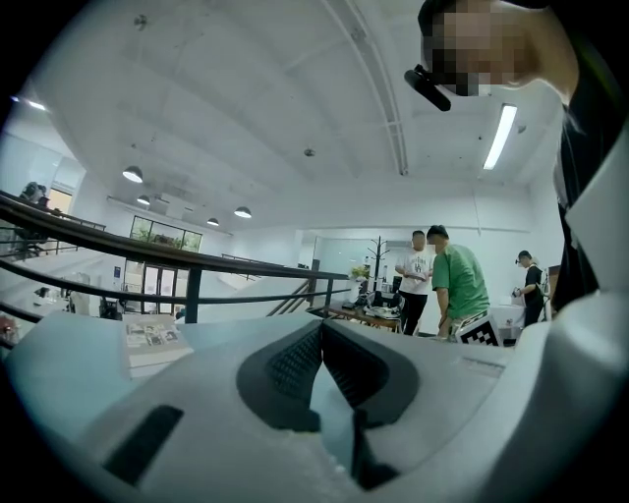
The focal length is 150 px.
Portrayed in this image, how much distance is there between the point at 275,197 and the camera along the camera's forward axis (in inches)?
203.29

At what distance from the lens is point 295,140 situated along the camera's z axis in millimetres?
2760

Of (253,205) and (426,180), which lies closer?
(426,180)

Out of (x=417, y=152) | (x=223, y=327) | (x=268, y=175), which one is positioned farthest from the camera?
(x=268, y=175)

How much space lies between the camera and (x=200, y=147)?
2739mm

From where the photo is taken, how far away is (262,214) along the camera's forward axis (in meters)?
5.400

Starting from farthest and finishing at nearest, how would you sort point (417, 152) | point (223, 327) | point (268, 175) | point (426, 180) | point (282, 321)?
point (268, 175) → point (426, 180) → point (417, 152) → point (282, 321) → point (223, 327)

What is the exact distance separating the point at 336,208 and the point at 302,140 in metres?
1.842

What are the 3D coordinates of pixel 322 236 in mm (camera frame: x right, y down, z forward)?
(103, -457, 5685)

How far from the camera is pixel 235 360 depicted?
32.7cm

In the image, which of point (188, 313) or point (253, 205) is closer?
point (188, 313)

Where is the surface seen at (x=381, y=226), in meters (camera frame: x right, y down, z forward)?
(1.378, -0.484, 3.148)

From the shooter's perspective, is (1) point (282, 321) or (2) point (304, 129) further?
(2) point (304, 129)

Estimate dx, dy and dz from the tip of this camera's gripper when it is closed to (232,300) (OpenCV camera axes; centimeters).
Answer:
(-52.3, 25.3, 65.6)

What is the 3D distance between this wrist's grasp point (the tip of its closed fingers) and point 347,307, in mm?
1294

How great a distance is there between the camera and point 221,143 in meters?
2.755

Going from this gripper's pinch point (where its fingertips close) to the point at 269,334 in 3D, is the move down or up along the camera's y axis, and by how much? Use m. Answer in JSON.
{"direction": "down", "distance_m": 0.309}

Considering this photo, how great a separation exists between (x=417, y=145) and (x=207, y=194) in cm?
667.5

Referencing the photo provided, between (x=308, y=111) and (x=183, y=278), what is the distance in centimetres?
653.1

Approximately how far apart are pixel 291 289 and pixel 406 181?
3.640 metres

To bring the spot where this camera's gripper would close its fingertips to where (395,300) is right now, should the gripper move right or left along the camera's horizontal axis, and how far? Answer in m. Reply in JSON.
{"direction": "right", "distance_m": 0.731}

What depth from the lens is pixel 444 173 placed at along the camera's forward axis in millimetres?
2498

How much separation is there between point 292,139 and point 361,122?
1456mm

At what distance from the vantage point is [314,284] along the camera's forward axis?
3.953 metres

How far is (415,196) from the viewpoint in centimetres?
282.8

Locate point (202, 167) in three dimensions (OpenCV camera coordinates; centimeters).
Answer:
(-350.9, -241.7, 341.0)

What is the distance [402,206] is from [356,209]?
1084 mm
